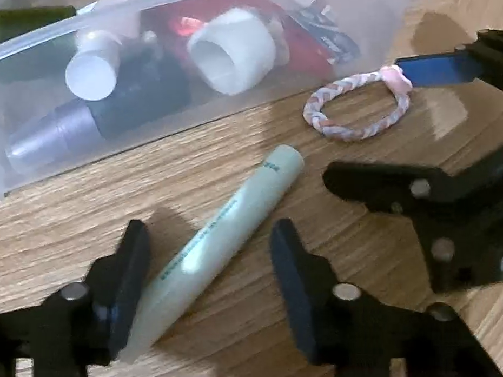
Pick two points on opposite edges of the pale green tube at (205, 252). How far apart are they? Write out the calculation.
True size: about 1.5 cm
Edges: (191, 239), (222, 269)
Size in pixels = sqrt((222 - 191)^2 + (269 - 239)^2) = 43 px
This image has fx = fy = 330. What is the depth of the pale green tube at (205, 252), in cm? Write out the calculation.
Distance = focal length * true size / size in pixels = 330 * 1.5 / 43 = 11.5 cm
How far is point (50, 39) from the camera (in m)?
0.09
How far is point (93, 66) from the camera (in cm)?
10.8
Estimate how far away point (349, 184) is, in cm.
12.9
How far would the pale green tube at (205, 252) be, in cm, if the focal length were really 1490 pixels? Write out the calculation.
Distance = focal length * true size / size in pixels = 1490 * 1.5 / 43 = 52.0 cm
